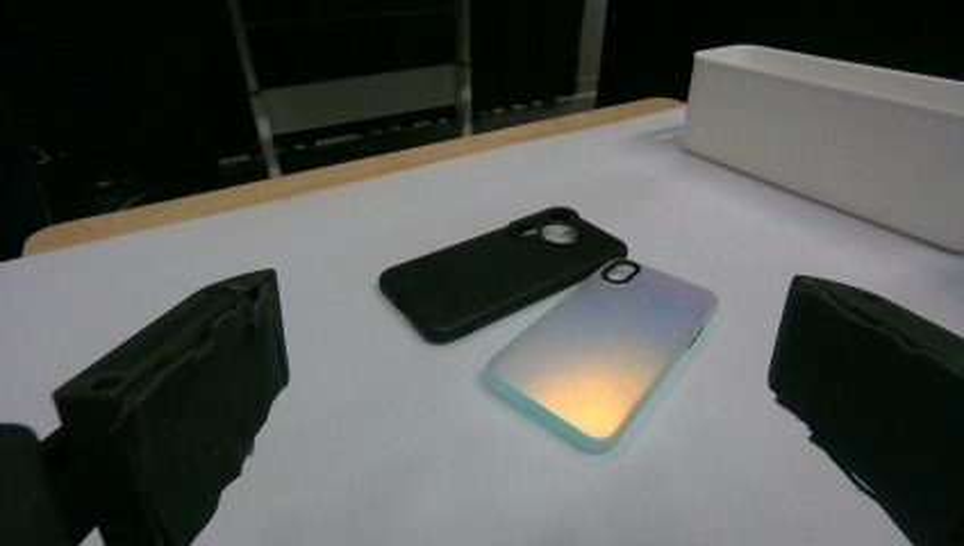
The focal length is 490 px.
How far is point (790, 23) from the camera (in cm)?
96.7
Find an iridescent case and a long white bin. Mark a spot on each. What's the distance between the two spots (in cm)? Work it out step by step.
Iridescent case: pixel (603, 353), depth ≈ 26.1 cm
Long white bin: pixel (830, 137), depth ≈ 39.4 cm
Offset in the image plane ≈ 26.6 cm
Depth offset = 39.4 − 26.1 = 13.3 cm
Straight-line distance = √(offset in the image plane² + depth offset²) = √(26.6² + 13.3²) = 29.7 cm
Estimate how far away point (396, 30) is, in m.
1.927
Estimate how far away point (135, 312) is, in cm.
29.2
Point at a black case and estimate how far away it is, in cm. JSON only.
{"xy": [501, 271], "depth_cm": 31.8}
